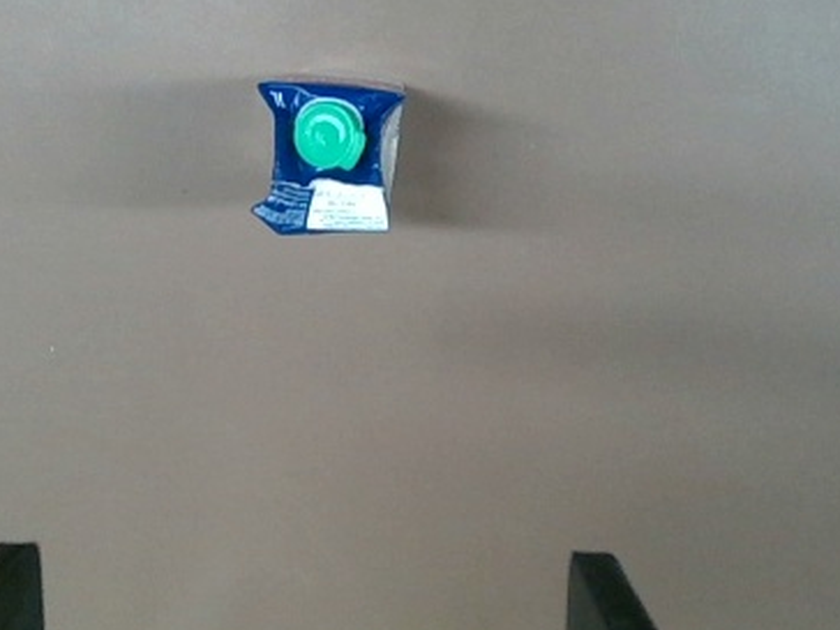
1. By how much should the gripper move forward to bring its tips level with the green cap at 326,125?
Close to 26.3 cm.
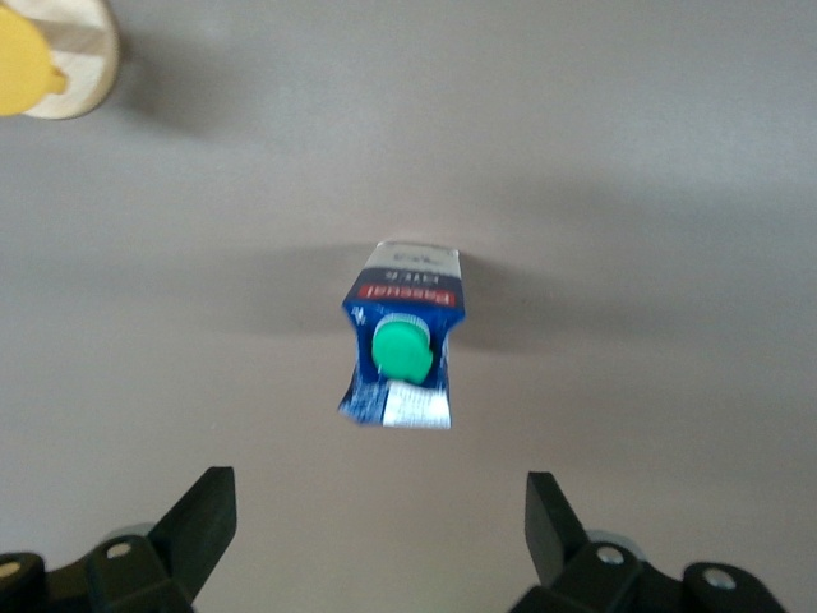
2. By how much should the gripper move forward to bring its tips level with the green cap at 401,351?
Close to 11.2 cm.
